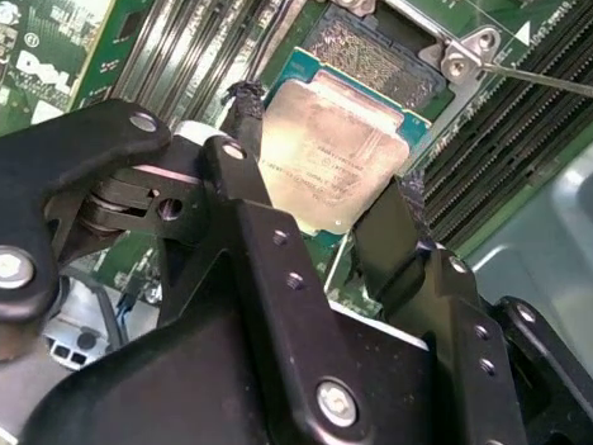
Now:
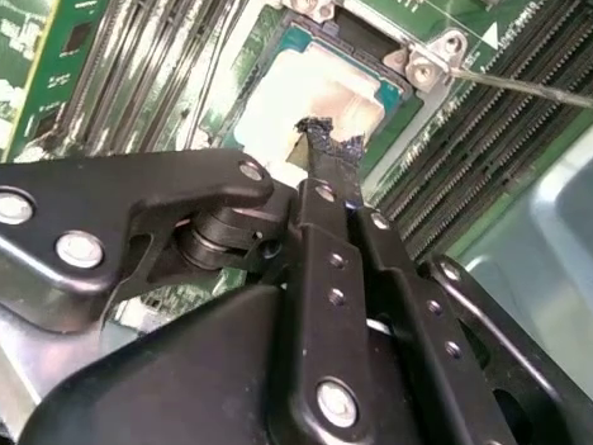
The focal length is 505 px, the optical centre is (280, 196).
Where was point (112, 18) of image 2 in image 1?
[160, 7]
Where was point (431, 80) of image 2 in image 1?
[464, 74]
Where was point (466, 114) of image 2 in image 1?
[496, 107]
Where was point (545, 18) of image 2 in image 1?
[577, 17]
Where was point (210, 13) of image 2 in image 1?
[256, 4]
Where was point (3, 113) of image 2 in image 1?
[47, 96]
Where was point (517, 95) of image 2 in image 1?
[546, 91]
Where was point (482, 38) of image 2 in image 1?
[515, 35]
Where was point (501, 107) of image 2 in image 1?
[528, 101]
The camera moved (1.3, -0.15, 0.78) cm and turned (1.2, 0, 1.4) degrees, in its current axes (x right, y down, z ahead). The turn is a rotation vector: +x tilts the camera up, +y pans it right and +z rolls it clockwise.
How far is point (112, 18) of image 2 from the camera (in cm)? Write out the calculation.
Match in image 1: (160, 7)
Lens distortion: small
Without the rotation = (160, 7) rotated by (-1.2, 0, -1.4) degrees = (156, 22)
Shift in x = 156 - 112 = 44 px
Pixels from centre = 156 - 280 = -124 px
Depth = (focal length × move right - pixels from centre × move ahead) / shift = (505 × 1.3 - (-124) × 0.78) / 44 = (656.5 - (-96.72)) / 44 = 753.22 / 44 = 17.1 cm
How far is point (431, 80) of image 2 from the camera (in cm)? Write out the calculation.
Match in image 1: (464, 74)
Lens distortion: small
Without the rotation = (464, 74) rotated by (-1.2, 0, -1.4) degrees = (460, 81)
Shift in x = 460 - 431 = 29 px
Pixels from centre = 460 - 280 = 180 px
Depth = (focal length × move right - pixels from centre × move ahead) / shift = (505 × 1.3 - 180 × 0.78) / 29 = (656.5 - 140.4) / 29 = 516.1 / 29 = 17.8 cm
